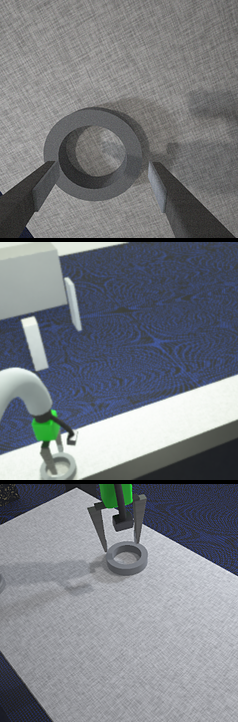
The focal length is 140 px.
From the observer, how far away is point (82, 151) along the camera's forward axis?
6.94 inches

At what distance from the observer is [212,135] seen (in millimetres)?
174

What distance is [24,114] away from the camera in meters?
0.166

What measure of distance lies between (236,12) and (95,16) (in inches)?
5.70

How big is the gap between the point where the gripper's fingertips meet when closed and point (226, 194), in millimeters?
185

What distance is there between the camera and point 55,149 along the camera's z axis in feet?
0.491

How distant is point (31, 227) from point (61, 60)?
237mm

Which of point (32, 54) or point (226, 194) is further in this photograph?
point (226, 194)

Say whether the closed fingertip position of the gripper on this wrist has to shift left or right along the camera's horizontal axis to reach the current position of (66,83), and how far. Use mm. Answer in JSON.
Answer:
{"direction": "left", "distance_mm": 49}

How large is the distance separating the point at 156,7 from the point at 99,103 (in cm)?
11.6

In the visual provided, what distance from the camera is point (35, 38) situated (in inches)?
5.86

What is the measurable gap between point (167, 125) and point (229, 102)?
0.074 m

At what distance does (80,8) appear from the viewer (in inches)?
5.66

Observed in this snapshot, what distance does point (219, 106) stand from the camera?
6.57 inches

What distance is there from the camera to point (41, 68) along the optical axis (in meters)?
0.155

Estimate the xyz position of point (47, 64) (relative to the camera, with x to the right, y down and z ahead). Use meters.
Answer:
(-0.081, -0.061, 0.154)

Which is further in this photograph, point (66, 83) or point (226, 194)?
point (226, 194)

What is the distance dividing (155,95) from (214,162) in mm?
114

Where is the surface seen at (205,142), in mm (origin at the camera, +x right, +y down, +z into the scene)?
(105, 28, 176)

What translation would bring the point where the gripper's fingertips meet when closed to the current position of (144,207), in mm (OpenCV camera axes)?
(47, 83, 84)

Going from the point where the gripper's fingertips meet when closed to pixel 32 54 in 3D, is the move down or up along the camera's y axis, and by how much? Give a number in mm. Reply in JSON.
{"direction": "up", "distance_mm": 111}

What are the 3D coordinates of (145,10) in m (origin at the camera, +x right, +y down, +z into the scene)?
(0.027, -0.112, 0.145)

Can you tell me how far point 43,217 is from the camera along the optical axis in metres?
0.196

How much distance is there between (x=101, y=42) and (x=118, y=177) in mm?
152
